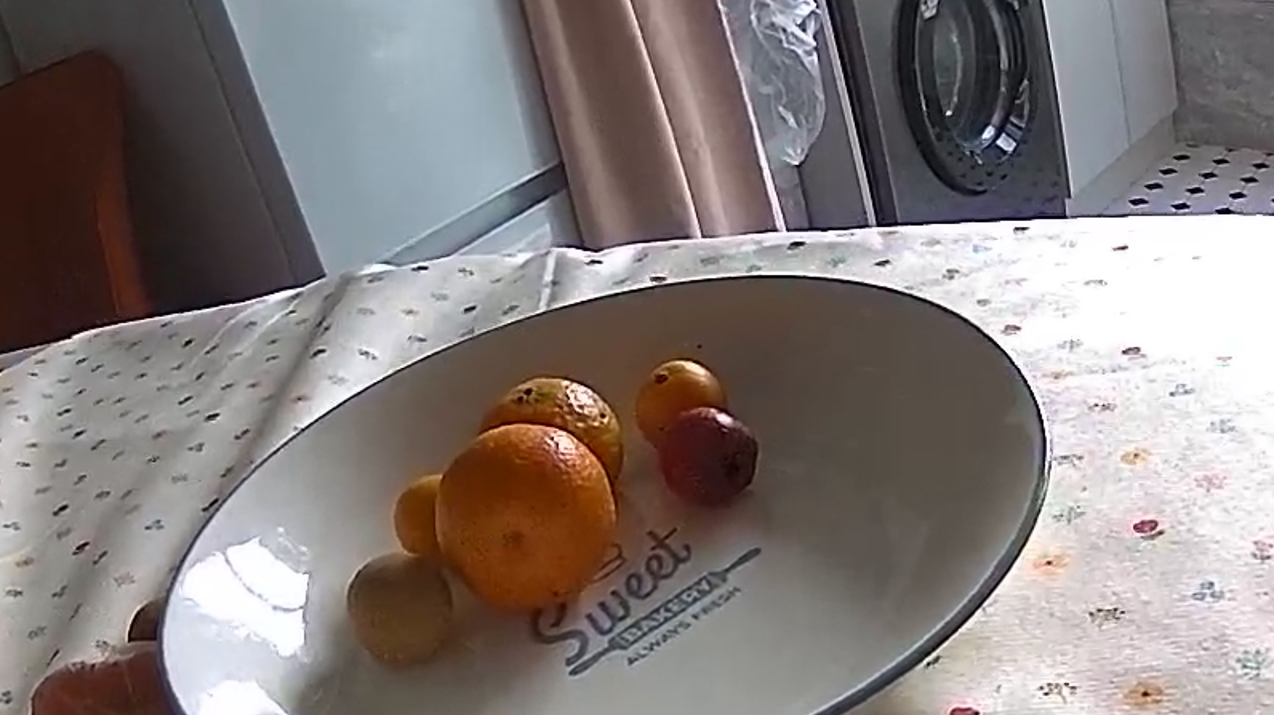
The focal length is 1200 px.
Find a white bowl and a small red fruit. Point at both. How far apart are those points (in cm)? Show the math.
White bowl: pixel (721, 645), depth ≈ 25.9 cm
Small red fruit: pixel (703, 450), depth ≈ 29.5 cm
Gap across the image ≈ 4.5 cm
Depth gap = 29.5 - 25.9 = 3.6 cm
Total distance = √(gap across the image² + depth gap²) = √(4.5² + 3.6²) = 5.8 cm
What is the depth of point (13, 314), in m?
1.156
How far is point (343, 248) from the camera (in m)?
1.100
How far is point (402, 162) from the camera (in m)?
1.124
